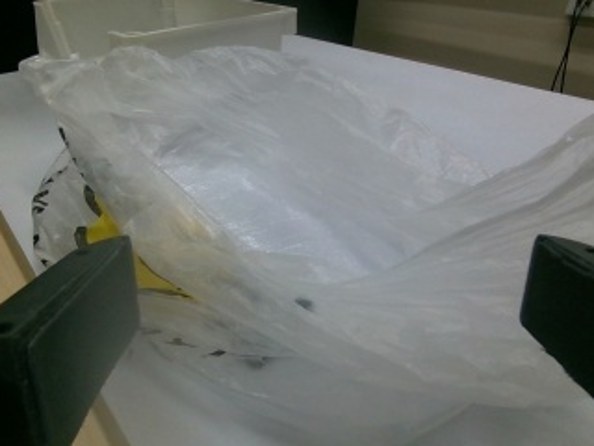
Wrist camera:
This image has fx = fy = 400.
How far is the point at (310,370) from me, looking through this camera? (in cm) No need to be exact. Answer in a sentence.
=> The depth of the point at (310,370) is 17 centimetres.
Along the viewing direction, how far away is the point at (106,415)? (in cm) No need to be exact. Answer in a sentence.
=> In this image, the depth of the point at (106,415) is roughly 16 centimetres.
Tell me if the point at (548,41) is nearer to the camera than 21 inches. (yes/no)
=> no
